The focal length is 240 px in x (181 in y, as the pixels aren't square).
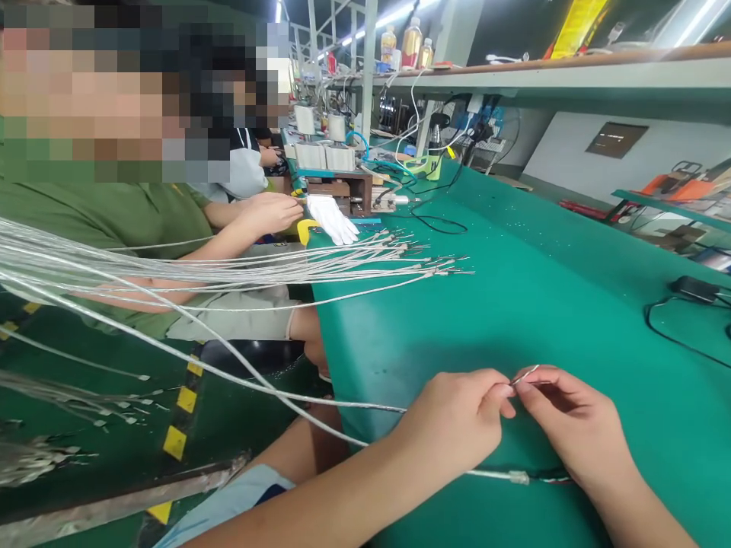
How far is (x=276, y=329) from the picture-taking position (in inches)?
25.67

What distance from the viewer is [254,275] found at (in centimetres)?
39.9

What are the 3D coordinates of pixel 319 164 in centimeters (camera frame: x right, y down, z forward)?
(-8.4, -28.8, 51.2)

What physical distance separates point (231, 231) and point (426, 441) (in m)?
0.540

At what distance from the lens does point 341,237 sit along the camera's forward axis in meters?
0.538

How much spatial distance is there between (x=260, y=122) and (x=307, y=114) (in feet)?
3.737

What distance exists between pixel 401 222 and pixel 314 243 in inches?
9.69

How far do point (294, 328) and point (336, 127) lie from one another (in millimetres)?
585

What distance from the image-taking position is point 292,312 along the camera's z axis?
0.655m

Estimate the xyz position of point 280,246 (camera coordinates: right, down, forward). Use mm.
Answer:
(-272, -123, 915)

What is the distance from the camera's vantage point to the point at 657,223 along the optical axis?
2.396m

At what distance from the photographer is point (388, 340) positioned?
33.6 cm

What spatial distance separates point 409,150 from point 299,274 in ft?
5.479

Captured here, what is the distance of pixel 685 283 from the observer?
0.438m

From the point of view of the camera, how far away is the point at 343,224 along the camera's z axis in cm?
56.2

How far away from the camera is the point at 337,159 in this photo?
510 millimetres

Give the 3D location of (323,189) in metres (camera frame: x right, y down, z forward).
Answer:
(-0.081, -0.237, 0.542)

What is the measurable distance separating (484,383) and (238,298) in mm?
630
